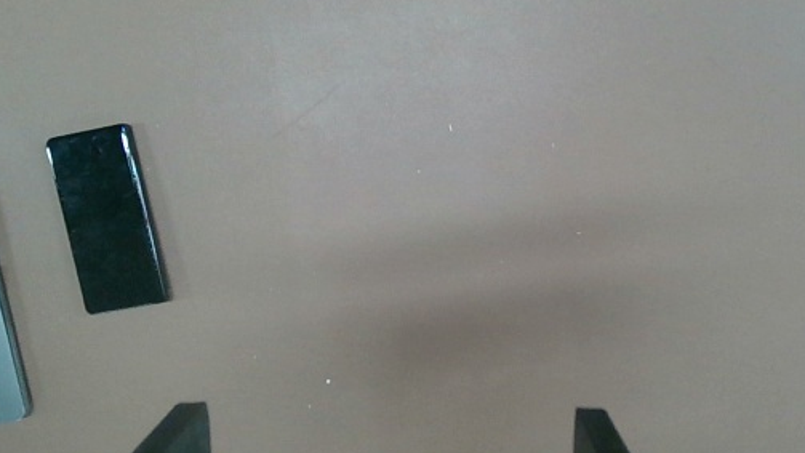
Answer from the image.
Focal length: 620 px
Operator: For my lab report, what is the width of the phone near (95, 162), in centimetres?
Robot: ~7.3 centimetres
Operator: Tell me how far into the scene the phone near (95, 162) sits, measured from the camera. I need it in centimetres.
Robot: ~52.5 centimetres
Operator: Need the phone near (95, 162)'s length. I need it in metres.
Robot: ~0.155 metres
